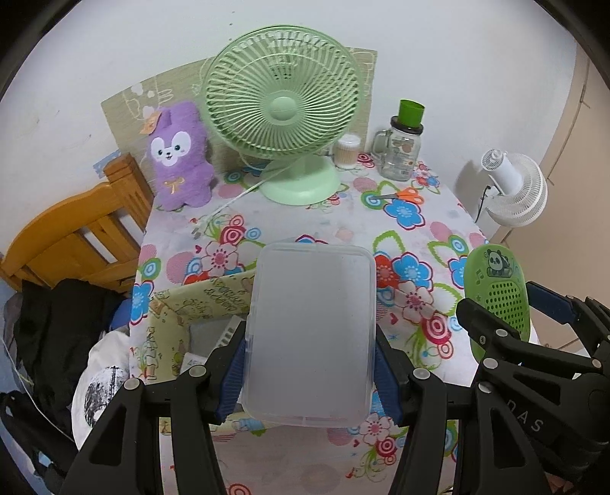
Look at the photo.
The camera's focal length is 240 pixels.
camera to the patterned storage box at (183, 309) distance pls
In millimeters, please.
approx. 259 millimeters

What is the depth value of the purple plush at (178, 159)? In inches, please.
approx. 14.2 inches

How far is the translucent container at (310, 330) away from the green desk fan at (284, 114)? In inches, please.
approx. 10.4 inches

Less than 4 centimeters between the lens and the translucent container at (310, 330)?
no

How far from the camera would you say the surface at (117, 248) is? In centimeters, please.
approx. 53.0 centimeters

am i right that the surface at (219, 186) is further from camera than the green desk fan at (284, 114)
yes

